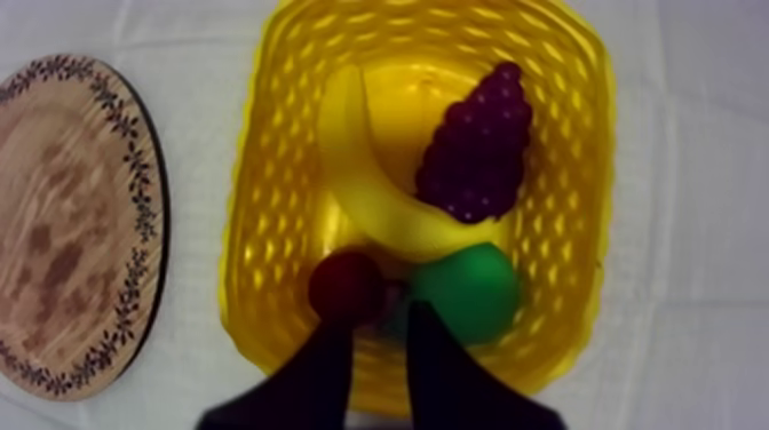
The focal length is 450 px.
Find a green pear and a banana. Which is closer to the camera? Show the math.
Green pear: at (469, 296), depth ≈ 24.4 cm
Banana: at (353, 160), depth ≈ 28.1 cm
Compare the depths: 24.4 < 28.1
Closer: green pear
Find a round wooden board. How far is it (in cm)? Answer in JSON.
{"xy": [70, 229], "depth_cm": 30.2}
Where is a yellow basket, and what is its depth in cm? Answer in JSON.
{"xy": [264, 229], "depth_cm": 23.3}
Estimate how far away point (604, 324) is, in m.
0.301
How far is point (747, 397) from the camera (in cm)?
29.6
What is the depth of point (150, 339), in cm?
30.1
